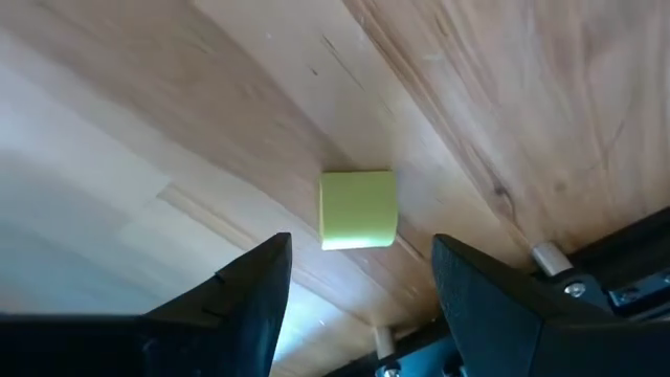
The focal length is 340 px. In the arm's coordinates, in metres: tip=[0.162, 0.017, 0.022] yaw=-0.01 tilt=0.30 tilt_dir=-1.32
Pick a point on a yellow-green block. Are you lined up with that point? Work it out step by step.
Yellow-green block: at (359, 204)
Spot straight below the gripper: (357, 195)
Offset right in the image ≈ 0.001 m
Offset up in the image ≈ -0.004 m
Image right, in the arm's axes = (cos(yaw), sin(yaw)) = (cos(-0.01), sin(-0.01)) = (1.000, -0.010)
Image up, in the arm's axes = (-sin(yaw), cos(yaw)) = (0.010, 1.000)
Move = offset right · image right + offset up · image up = 0.001 · (1.000, -0.010) + (-0.004) · (0.010, 1.000) = (0.001, -0.004) m
Goal = tip + move = (0.162, 0.017) + (0.001, -0.004) = (0.163, 0.013) m
Length of the move = √(0.001² + (-0.004)²) = 0.004 m
Lined up (within 0.02 m)? 0.004 < 0.02, so yes
